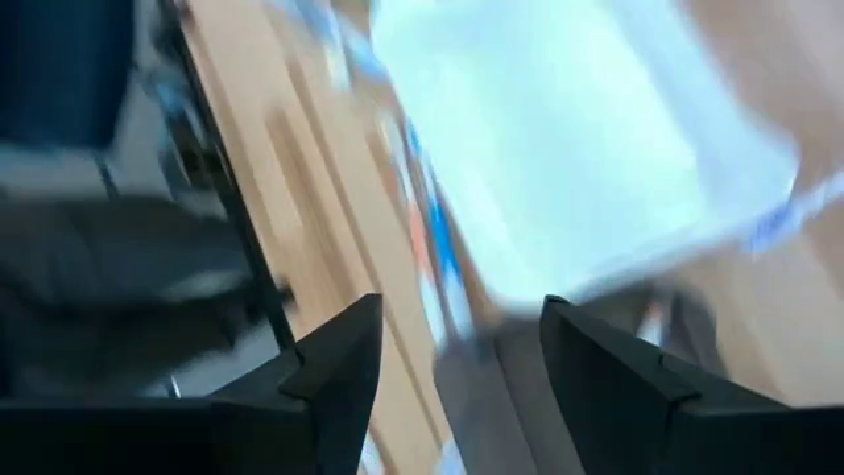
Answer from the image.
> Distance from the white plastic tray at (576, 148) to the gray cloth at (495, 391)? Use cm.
approx. 17.5 cm
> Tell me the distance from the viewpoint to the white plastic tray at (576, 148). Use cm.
approx. 27.1 cm
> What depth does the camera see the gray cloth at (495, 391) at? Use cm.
approx. 30.2 cm
